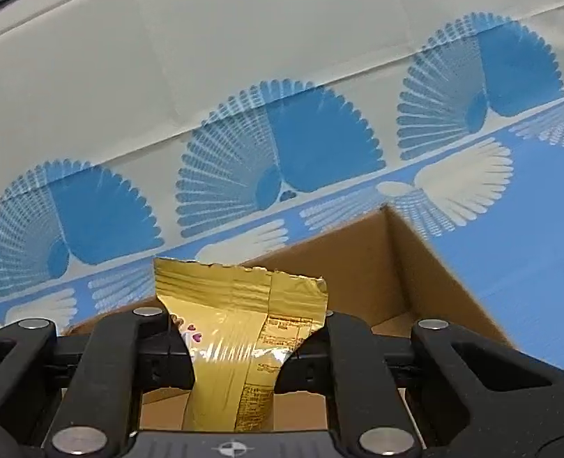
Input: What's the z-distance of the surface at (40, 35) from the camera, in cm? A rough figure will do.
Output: 60 cm
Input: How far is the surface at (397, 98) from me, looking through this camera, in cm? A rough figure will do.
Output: 64 cm
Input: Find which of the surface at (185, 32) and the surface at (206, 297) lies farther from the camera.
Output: The surface at (185, 32)
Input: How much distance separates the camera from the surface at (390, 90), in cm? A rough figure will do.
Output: 64 cm
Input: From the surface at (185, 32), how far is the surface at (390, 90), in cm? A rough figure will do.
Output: 27 cm
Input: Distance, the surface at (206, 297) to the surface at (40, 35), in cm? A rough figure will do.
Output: 63 cm
